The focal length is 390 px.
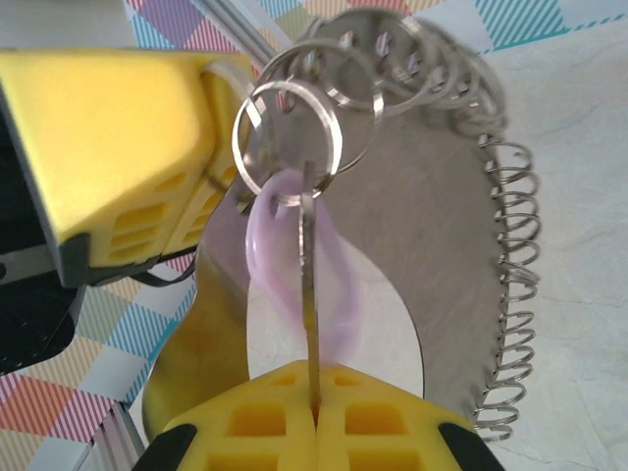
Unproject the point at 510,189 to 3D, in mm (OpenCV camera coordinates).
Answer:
(203, -47, 386)

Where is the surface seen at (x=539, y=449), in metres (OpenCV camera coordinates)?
(0.159, 0.148, 0.265)

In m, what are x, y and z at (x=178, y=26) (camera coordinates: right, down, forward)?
(-0.238, -0.382, 0.693)

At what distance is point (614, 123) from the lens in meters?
0.349

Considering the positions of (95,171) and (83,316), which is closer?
(95,171)

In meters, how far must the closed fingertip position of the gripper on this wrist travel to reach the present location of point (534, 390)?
0.267

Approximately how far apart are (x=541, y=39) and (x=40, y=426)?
93.8cm

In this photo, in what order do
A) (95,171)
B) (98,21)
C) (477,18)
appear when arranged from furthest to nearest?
(98,21) > (477,18) > (95,171)

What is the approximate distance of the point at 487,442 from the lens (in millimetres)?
288

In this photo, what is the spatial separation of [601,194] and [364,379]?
13.65 inches

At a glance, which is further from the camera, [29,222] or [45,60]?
[29,222]

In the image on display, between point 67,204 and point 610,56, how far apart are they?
0.505 metres

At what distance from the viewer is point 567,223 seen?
33.1cm

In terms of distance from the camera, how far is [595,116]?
1.198ft

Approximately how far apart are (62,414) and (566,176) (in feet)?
2.683

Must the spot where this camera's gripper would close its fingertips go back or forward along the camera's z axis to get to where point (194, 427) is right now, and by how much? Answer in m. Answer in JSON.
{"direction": "back", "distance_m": 0.029}

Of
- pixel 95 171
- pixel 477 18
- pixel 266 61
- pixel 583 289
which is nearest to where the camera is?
pixel 95 171

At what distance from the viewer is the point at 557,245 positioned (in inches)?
12.88

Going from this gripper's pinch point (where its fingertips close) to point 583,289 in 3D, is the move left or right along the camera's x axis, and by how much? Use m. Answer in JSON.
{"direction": "right", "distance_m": 0.212}

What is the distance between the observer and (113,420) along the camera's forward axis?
0.680 metres

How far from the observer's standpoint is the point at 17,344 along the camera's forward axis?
194mm

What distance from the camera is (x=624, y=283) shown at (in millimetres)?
282

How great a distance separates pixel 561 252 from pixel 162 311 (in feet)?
2.179

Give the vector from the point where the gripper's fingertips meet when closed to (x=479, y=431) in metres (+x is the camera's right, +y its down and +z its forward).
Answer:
(0.130, 0.115, 0.203)

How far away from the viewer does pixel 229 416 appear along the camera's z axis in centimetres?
6.8

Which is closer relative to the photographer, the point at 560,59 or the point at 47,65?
the point at 47,65

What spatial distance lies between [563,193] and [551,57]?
19.5 cm
